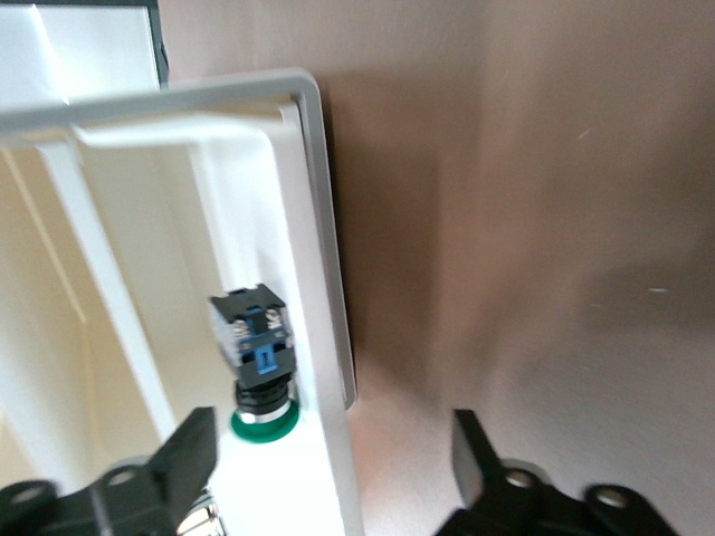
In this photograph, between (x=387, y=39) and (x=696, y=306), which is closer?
(x=696, y=306)

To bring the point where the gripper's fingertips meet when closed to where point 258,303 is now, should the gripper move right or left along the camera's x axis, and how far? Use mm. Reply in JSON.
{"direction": "left", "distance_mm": 51}

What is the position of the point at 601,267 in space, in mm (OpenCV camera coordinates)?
(90, -2, 161)

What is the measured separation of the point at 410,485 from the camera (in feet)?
1.152

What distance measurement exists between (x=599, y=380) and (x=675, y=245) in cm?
6.5

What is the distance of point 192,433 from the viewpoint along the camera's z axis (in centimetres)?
13.2

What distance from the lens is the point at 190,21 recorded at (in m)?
0.498

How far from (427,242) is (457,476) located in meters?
0.132

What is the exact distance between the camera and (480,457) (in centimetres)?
12.1

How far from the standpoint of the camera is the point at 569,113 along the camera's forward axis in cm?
15.5

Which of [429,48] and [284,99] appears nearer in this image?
[429,48]

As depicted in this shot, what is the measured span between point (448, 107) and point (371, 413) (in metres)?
0.266

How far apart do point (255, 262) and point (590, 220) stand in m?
0.209

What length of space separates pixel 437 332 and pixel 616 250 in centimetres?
12.4

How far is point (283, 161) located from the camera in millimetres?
210

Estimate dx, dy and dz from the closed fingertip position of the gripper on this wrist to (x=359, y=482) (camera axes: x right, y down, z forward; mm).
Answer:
(8, 159, 288)

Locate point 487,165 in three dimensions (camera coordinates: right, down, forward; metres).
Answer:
(0.057, -0.048, 0.194)

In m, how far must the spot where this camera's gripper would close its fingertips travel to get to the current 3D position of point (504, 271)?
0.107

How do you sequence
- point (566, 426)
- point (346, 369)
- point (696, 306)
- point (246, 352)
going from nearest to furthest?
point (696, 306) < point (566, 426) < point (246, 352) < point (346, 369)

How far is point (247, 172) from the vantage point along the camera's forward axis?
0.255m

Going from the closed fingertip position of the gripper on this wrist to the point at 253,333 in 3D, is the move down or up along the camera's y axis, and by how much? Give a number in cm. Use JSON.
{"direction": "up", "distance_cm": 2.7}

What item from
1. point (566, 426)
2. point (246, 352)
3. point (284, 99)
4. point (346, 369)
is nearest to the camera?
point (566, 426)

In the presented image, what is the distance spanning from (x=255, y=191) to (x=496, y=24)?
0.501 ft

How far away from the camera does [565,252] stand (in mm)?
173

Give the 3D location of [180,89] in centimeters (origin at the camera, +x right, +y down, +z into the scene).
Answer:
(-10.0, -10.1, 23.8)

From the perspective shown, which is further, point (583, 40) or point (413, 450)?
point (413, 450)

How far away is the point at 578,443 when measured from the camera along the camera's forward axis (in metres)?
0.194
